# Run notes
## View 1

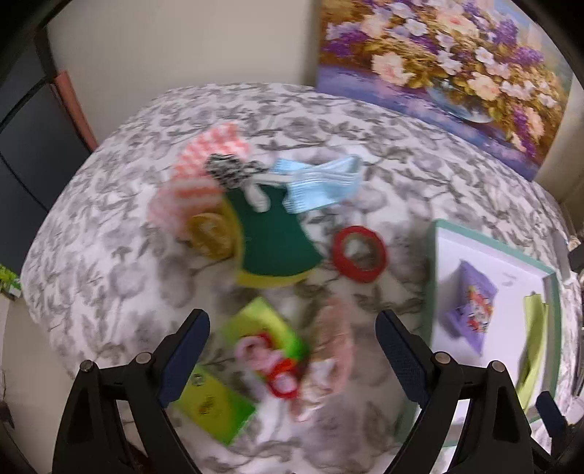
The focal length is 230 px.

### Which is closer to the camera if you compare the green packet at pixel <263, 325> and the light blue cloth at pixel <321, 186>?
The green packet is closest.

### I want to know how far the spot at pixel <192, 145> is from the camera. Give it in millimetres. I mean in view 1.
Somewhere near 207 millimeters.

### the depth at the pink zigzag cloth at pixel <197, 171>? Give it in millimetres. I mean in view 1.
Its depth is about 206 millimeters.

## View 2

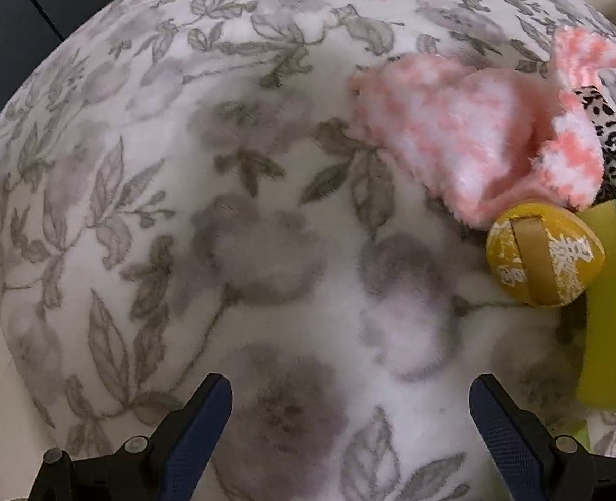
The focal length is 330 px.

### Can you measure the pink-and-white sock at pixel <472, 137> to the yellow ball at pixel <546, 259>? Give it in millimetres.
It comes to 58 millimeters.

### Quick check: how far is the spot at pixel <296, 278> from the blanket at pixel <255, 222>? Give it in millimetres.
Just about 33 millimeters.

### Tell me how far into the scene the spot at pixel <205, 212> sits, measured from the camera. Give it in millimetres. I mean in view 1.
Roughly 202 millimeters.

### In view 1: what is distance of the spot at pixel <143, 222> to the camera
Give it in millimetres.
About 252 millimeters from the camera.

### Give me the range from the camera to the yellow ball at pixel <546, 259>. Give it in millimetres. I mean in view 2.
The camera is 103 millimeters from the yellow ball at pixel <546, 259>.

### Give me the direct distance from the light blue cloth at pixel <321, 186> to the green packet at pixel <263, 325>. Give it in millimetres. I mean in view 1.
My estimate is 133 millimeters.

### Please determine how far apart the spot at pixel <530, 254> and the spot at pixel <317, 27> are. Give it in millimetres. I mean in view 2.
Straight line: 191 millimeters.

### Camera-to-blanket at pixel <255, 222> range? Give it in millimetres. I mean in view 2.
Roughly 150 millimeters.

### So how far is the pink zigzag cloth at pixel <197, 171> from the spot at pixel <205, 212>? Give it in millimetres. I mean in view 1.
About 47 millimeters.

